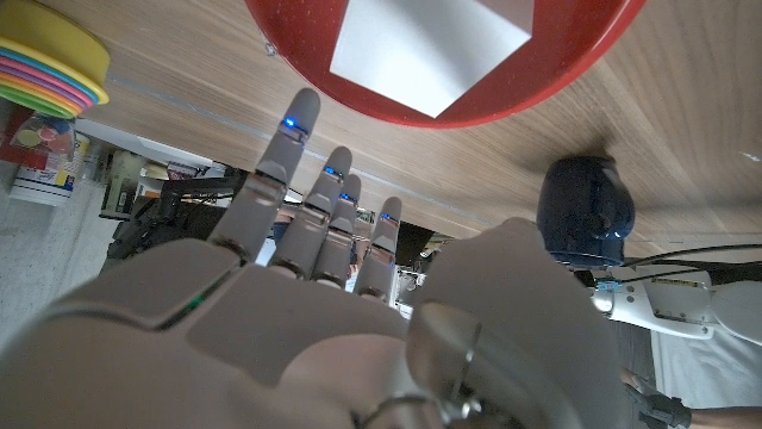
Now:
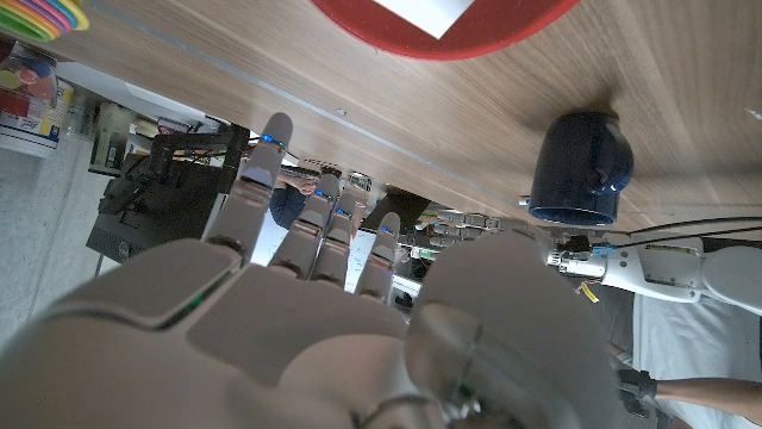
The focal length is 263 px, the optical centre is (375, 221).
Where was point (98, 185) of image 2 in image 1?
[107, 227]
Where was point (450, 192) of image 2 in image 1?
[453, 224]
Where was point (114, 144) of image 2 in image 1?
[125, 190]
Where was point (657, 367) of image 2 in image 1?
[684, 398]
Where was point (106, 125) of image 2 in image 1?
[118, 172]
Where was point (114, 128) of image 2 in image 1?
[126, 174]
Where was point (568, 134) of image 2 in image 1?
[567, 178]
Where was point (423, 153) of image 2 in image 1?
[424, 191]
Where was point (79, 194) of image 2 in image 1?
[88, 237]
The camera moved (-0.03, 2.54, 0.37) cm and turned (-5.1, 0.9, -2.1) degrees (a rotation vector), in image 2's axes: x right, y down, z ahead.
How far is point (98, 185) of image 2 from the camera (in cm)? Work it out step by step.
In image 1: (107, 227)
Lens distortion: small
With the camera's turn undone = (107, 227) rotated by (5.1, -0.9, 2.1) degrees = (98, 193)
Disparity in y = 193 - 185 = 8 px, too small to triangulate
Estimated depth ~ 140.0 cm
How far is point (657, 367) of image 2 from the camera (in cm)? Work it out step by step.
In image 1: (684, 398)
Lens distortion: small, but non-square pixels can throw off triangulation
Estimated depth ~ 105.0 cm
